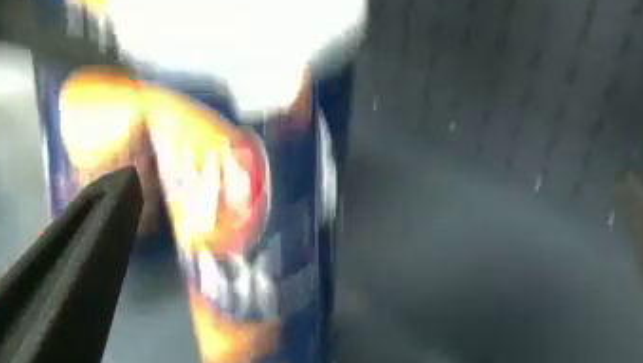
Q1. Compute the depth of pixel (499, 143) in camera coordinates.
A1. around 0.427 m

Q2. What depth does the camera see pixel (260, 135) at?
A2. around 0.164 m

Q3. Find out if pixel (247, 327) is farther than 0.08 m from the camera
A3. yes

Q4. How far is it from pixel (258, 249) over to pixel (260, 135)?
A4. around 0.039 m

Q5. Distance of pixel (458, 84) from the lens?
A5. around 0.437 m

Q6. So which is further, pixel (31, 312) or pixel (232, 257)?
A6. pixel (232, 257)

Q7. What's the depth of pixel (258, 249) in this frame?
A7. around 0.186 m

